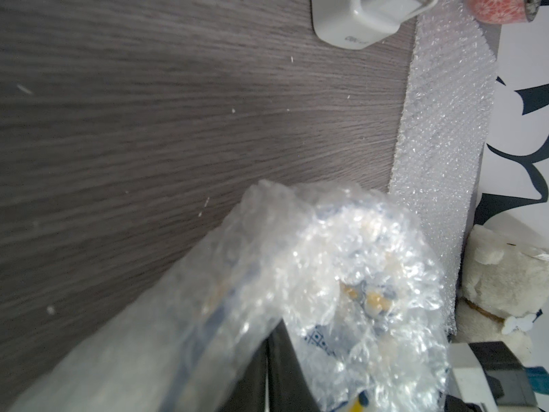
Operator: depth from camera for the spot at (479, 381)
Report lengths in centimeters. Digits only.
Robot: 18.1
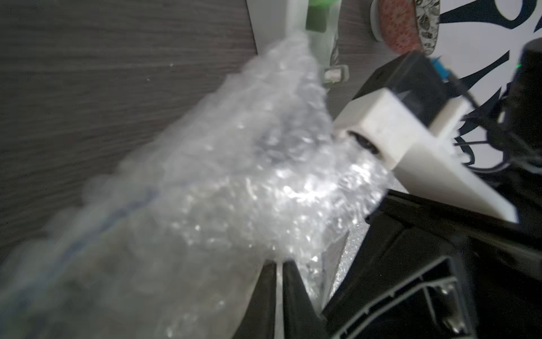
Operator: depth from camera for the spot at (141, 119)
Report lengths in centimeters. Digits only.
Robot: 9.2
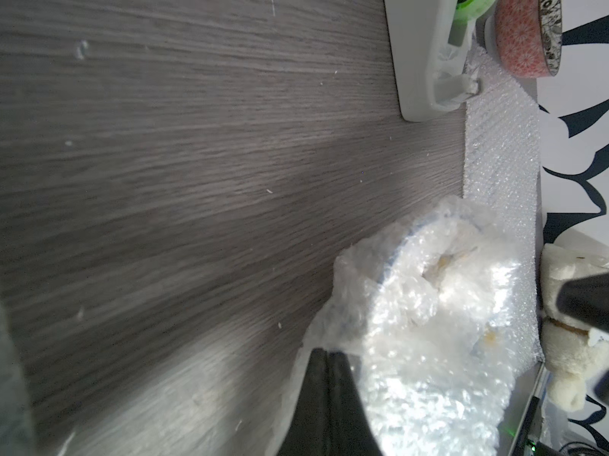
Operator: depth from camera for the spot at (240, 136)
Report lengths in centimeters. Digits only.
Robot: 11.0
